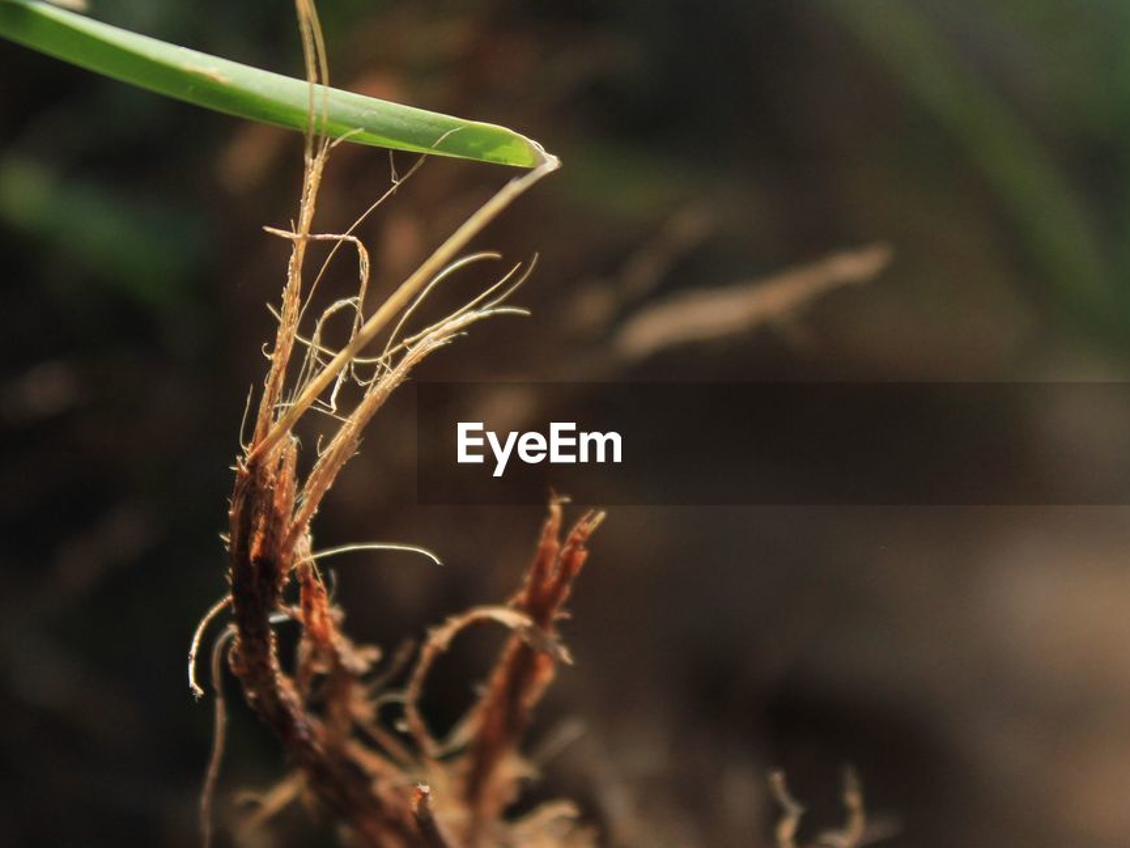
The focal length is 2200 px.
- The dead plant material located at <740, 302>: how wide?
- 0.4 cm
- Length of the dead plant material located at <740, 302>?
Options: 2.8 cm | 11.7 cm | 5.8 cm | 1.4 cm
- 2.8 cm
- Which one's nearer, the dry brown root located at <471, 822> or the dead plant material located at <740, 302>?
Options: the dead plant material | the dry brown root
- the dry brown root
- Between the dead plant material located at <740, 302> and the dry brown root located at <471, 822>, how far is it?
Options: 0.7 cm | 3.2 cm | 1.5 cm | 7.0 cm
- 7.0 cm
